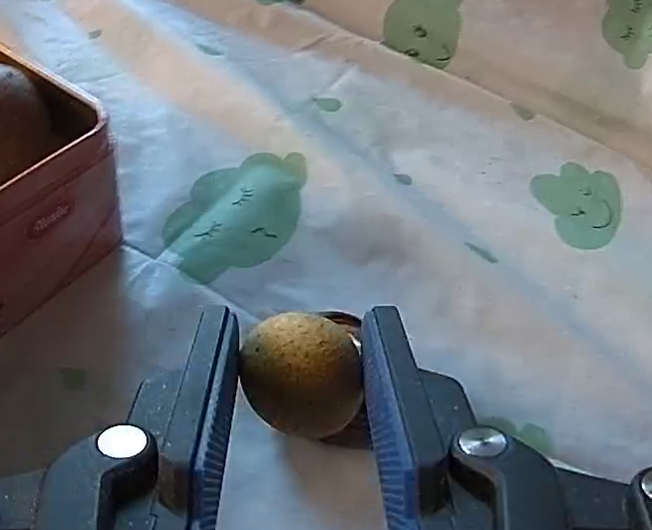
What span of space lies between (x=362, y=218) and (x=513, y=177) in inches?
3.20

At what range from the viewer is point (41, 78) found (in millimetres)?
182

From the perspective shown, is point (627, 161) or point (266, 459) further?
point (627, 161)

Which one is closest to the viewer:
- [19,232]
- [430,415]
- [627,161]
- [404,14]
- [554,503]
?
[554,503]

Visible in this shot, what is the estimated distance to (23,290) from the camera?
0.165 meters

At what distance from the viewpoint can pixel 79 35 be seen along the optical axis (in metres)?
0.287

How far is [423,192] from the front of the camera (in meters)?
0.242

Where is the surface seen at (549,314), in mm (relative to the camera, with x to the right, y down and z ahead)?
(78, 19, 204)

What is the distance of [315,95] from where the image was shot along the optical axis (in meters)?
0.275

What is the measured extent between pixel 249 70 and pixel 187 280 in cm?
12.7

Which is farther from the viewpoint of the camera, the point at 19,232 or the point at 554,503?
the point at 19,232

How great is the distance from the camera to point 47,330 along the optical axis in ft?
0.561

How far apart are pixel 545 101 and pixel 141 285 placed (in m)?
0.220

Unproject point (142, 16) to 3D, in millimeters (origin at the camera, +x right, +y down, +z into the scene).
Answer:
(-97, -129, 292)

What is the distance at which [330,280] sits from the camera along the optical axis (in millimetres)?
203

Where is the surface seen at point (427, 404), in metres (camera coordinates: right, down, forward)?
(0.016, 0.022, 0.094)

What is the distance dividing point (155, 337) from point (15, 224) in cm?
5.2

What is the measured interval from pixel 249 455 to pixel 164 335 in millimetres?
45

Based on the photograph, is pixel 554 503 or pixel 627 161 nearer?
pixel 554 503

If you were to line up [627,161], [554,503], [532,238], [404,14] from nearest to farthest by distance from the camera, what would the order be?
[554,503] < [532,238] < [627,161] < [404,14]

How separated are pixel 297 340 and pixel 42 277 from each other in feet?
0.307

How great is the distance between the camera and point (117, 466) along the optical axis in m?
0.074

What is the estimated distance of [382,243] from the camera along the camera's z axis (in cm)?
21.6
